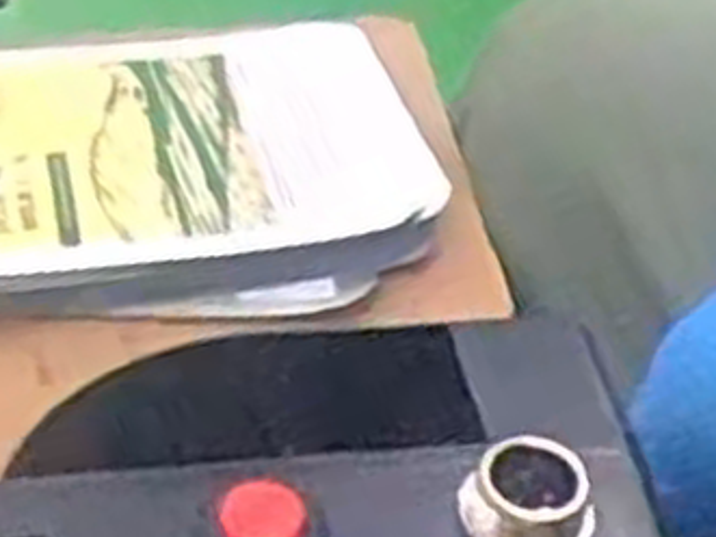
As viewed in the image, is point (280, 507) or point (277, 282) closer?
point (280, 507)

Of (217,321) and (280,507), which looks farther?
(217,321)

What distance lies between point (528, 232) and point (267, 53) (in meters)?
0.09

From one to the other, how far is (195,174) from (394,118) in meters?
0.06

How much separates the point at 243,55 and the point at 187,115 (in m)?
0.03

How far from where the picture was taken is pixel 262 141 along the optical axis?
0.42 meters

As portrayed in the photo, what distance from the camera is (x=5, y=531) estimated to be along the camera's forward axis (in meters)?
0.17

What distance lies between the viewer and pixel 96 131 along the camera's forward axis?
1.361ft

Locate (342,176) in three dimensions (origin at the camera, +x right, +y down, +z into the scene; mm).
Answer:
(-4, -23, 409)

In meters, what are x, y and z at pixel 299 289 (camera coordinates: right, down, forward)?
(-0.014, 0.005, 0.397)

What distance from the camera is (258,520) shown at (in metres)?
0.17

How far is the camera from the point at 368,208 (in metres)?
0.40

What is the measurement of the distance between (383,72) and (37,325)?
0.410 ft

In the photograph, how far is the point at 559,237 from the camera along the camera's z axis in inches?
16.83

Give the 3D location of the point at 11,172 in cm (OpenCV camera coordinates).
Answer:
(-8.5, -2.4, 40.2)

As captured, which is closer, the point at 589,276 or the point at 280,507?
the point at 280,507

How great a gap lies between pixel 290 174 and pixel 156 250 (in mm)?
43

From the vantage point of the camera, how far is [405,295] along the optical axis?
0.41 m

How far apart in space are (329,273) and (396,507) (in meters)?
0.22

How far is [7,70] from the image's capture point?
0.43 meters

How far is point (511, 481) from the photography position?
0.18 meters
